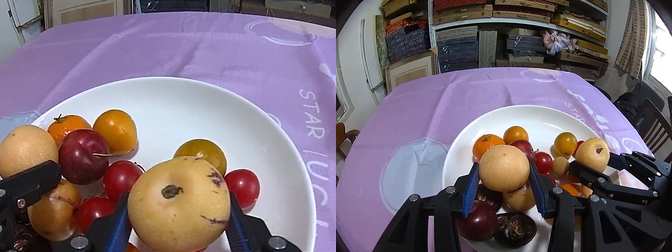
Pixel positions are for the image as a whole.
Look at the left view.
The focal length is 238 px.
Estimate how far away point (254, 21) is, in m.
0.454
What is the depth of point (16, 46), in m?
1.149
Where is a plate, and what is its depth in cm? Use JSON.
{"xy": [278, 132], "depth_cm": 17.0}
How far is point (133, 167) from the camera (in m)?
0.162
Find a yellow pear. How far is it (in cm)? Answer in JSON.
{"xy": [179, 205], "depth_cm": 9.0}
